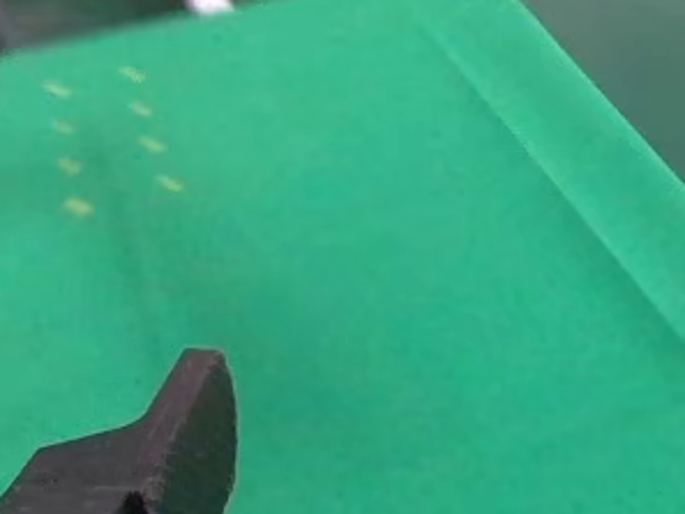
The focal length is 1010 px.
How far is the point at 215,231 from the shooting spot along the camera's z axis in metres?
0.763

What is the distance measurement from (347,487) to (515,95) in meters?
0.388

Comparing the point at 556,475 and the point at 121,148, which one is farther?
the point at 121,148

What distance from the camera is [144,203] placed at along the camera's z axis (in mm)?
804

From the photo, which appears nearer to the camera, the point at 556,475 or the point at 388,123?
the point at 556,475

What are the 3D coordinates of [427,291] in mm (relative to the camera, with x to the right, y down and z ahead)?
(59, 24, 674)

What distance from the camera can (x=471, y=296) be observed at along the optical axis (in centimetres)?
66.3

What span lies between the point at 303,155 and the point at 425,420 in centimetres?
28.8

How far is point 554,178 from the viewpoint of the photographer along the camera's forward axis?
0.733m

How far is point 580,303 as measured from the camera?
63.9cm

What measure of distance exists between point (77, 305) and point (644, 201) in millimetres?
404

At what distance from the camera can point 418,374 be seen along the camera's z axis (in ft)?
2.045

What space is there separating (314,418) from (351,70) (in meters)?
0.375

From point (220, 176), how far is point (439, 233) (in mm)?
196

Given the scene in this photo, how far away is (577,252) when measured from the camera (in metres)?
0.672

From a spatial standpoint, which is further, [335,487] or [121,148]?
[121,148]

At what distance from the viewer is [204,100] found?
89.4cm

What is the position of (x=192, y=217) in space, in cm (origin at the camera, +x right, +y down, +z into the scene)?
(-10.8, -2.8, 78.0)

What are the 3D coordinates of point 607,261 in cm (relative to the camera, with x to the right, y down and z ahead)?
(17.8, 0.3, 65.9)

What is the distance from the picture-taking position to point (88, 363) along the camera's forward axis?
688 millimetres

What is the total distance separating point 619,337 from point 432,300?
0.416ft
